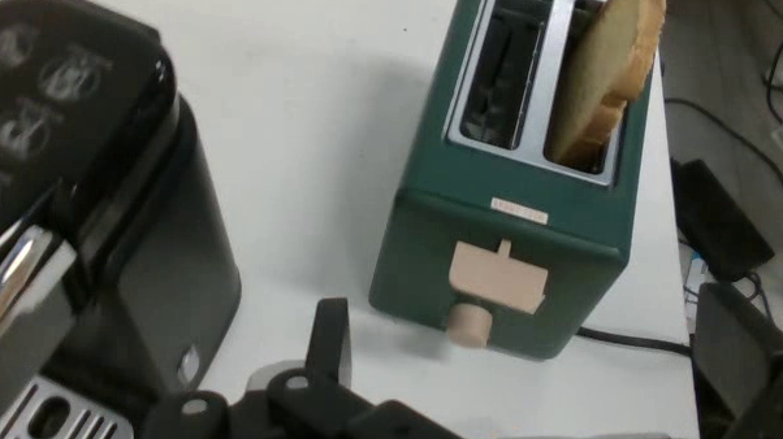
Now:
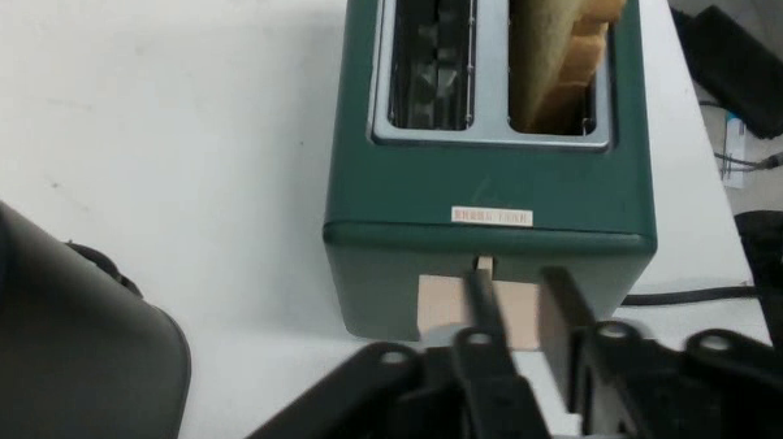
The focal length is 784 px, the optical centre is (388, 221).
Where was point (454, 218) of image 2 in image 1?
[493, 205]
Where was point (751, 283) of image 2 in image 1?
[687, 344]
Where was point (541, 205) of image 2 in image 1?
[555, 212]
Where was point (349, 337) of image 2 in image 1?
[368, 308]
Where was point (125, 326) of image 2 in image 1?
[220, 238]
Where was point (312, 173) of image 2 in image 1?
[364, 179]
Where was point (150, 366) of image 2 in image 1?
[222, 279]
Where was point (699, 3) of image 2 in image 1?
[689, 154]
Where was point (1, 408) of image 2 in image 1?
[160, 244]
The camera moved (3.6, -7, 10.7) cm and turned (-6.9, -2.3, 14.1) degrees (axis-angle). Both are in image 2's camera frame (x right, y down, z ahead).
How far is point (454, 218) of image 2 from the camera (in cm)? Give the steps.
Match in image 1: (493, 205)
Lens distortion: small
With the camera's turn undone = (493, 205) rotated by (6.9, 2.3, -14.1) degrees = (507, 81)
Parallax in y = 81 − 218 = -137 px
Pixels from centre = 81 − 221 = -140 px
Depth = (focal length × move down − pixels from centre × move ahead) ÷ parallax = (784 × (-7) − (-140) × 10.7) ÷ (-137) = (-5488 − (-1498)) ÷ (-137) = -3990 ÷ (-137) = 29.1 cm
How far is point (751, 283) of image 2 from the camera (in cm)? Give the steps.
Match in image 1: (687, 344)
Lens distortion: small
With the camera's turn undone = (687, 344) rotated by (6.9, 2.3, -14.1) degrees = (731, 170)
Parallax in y = 170 − 283 = -113 px
Pixels from centre = 170 − 221 = -51 px
Depth = (focal length × move down − pixels from centre × move ahead) ÷ parallax = (784 × (-7) − (-51) × 10.7) ÷ (-113) = (-5488 − (-545.7)) ÷ (-113) = -4942.3 ÷ (-113) = 43.7 cm
